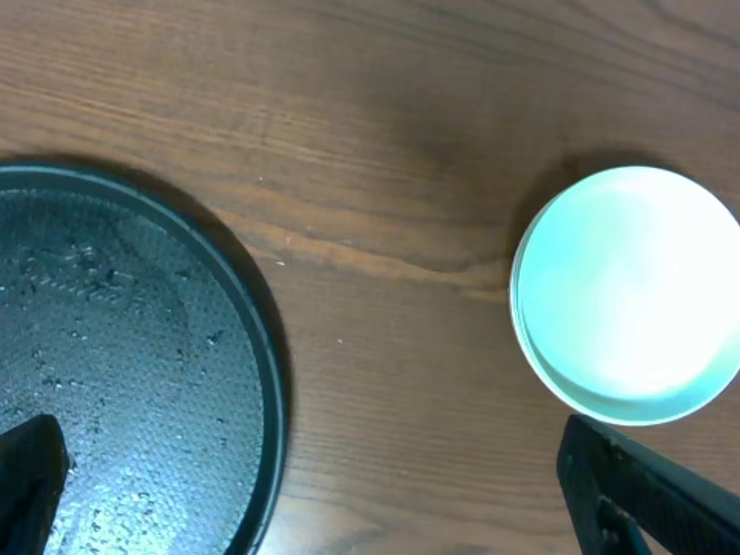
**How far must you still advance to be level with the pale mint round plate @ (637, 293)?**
273 millimeters.

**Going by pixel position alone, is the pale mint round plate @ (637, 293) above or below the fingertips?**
Above.

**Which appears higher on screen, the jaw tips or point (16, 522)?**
The jaw tips.

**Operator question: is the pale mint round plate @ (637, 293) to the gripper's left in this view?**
No.

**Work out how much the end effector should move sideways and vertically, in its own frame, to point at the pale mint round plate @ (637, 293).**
255 millimeters right / 101 millimeters down.

